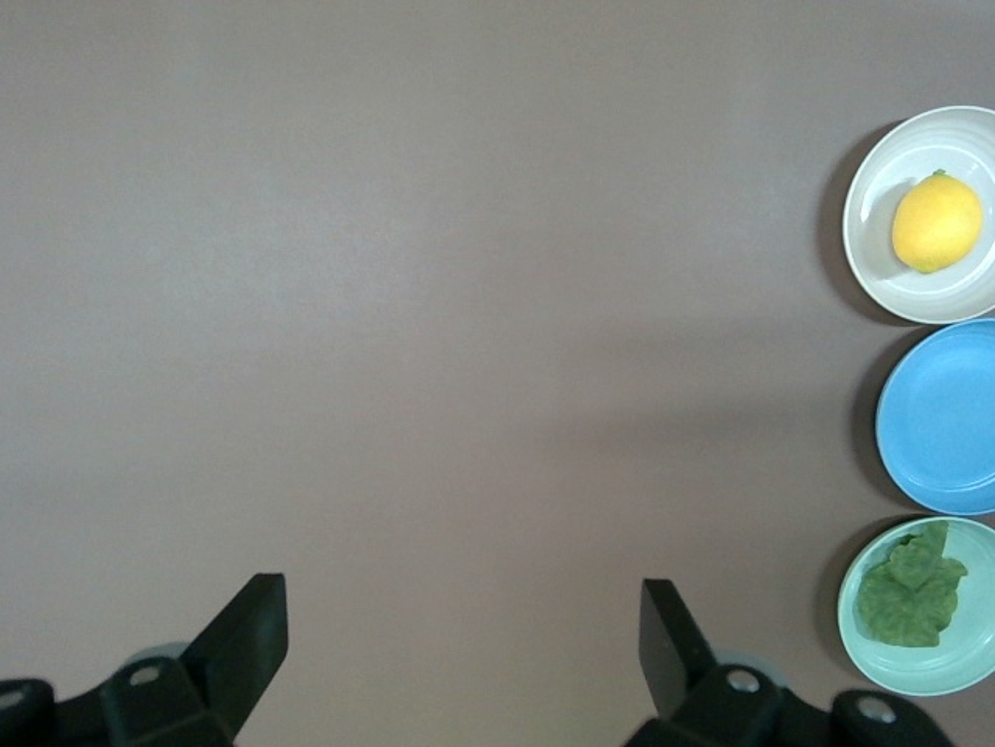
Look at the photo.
[request] Figure out the length of the green lettuce located at 907,595.
a. 1067 mm
b. 272 mm
c. 539 mm
d. 138 mm
[reply] d
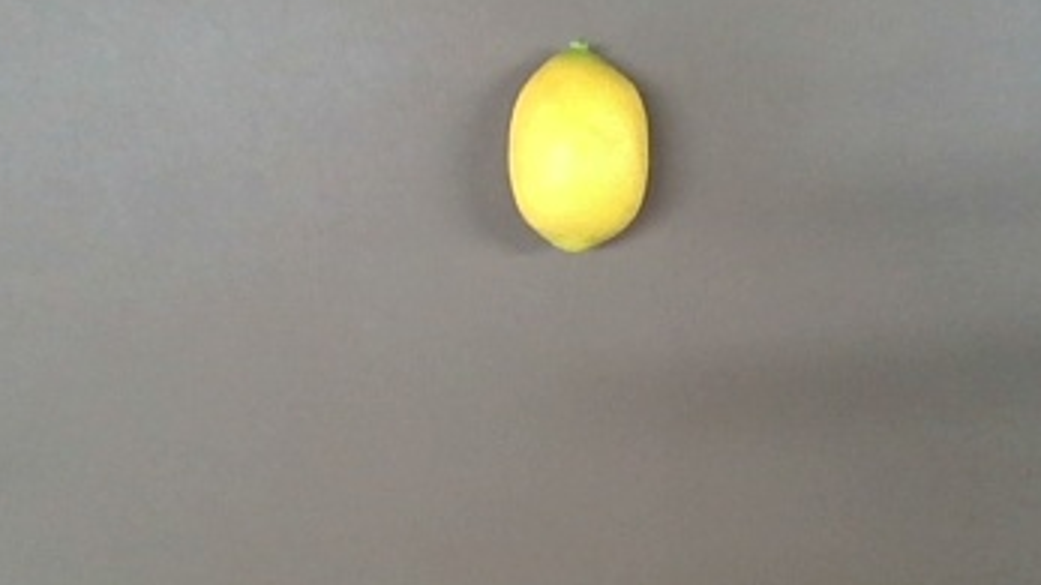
[request] Figure out the length of the lemon located at 583,142.
a. 58 mm
b. 91 mm
[reply] b
